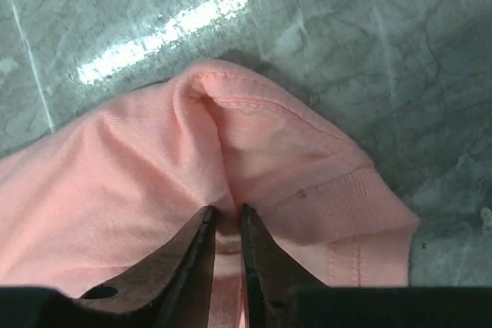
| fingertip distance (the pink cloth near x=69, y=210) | 61 mm |
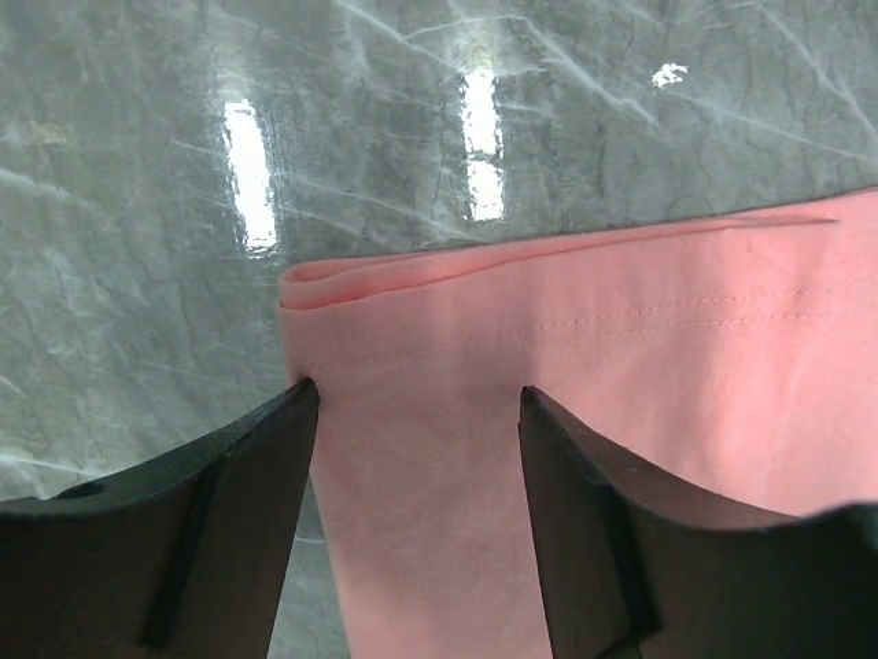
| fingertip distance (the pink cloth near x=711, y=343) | 87 mm |
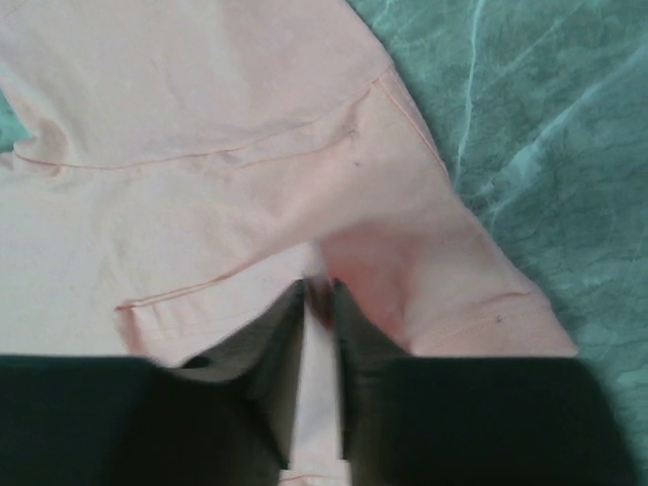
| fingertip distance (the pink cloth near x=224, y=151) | 98 mm |
